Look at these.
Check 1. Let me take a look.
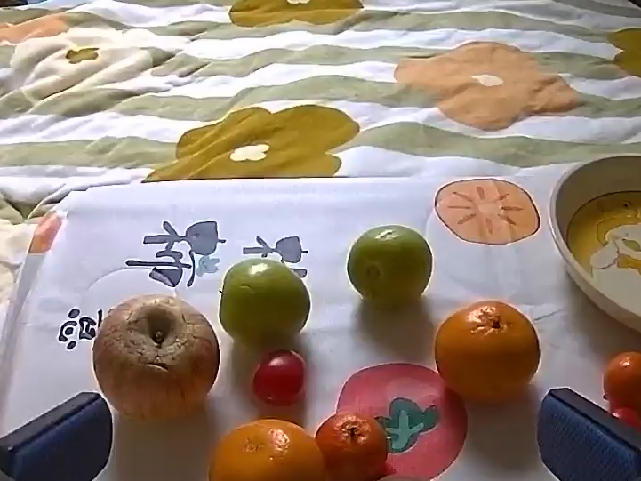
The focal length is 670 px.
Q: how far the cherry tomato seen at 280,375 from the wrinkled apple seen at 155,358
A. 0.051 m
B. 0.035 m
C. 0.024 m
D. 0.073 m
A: D
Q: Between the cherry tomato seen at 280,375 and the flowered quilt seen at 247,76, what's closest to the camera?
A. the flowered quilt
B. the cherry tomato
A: B
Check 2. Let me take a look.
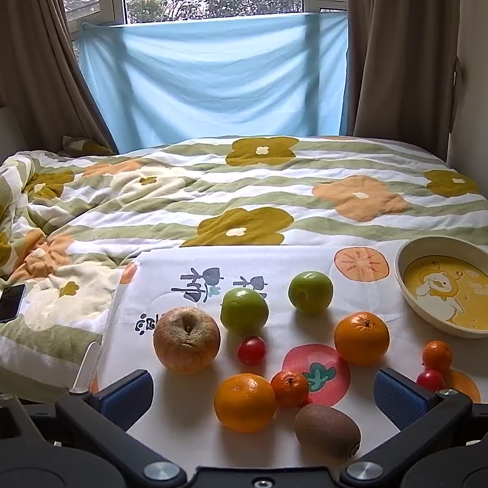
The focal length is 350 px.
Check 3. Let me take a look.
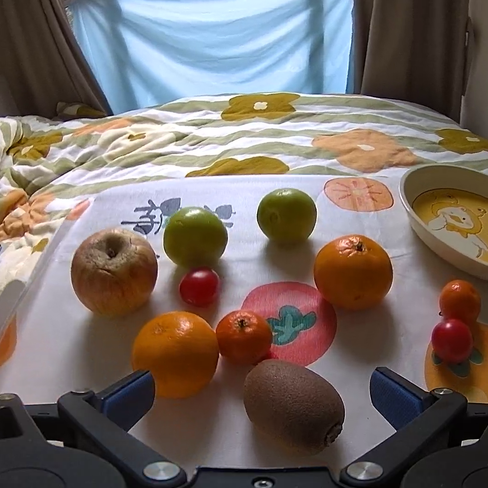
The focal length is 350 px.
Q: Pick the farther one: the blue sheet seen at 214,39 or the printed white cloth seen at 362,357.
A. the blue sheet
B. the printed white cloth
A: A
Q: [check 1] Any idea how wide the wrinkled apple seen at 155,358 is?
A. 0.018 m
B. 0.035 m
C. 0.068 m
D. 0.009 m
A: C
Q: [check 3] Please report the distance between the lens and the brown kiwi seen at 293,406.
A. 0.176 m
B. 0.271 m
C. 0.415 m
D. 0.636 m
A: A
